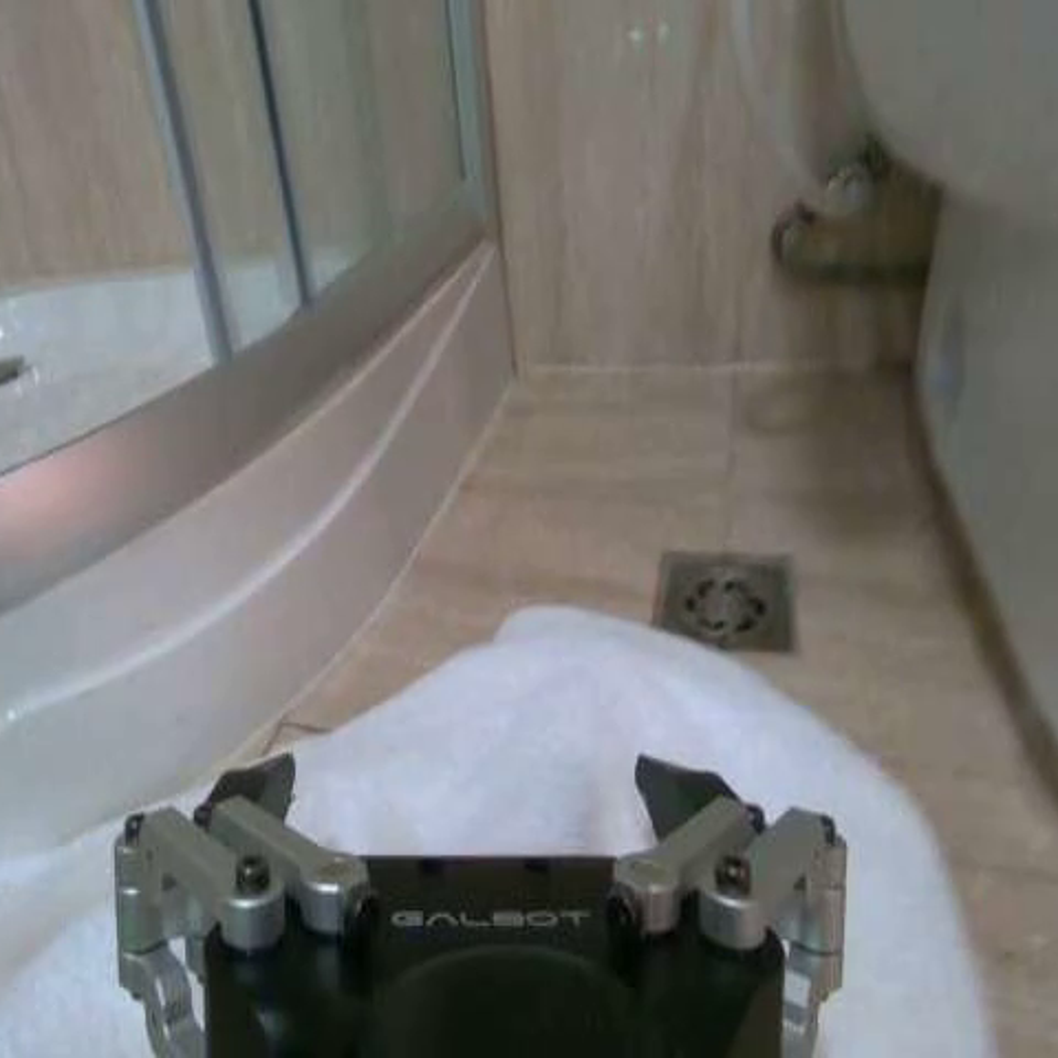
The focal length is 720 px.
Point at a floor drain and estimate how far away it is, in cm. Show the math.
Pixel: (726, 598)
Edges: (656, 599), (792, 604)
Apparent size = √((792 - 656)² + (604 - 599)²) = 136 px
Physical size ≈ 10.5 cm
Distance from the camera = focal length · physical size / apparent size = 720 · 10.5 / 136 = 55.6 cm
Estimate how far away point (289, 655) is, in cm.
55.4
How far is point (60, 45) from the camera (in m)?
1.016
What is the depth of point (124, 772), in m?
0.481
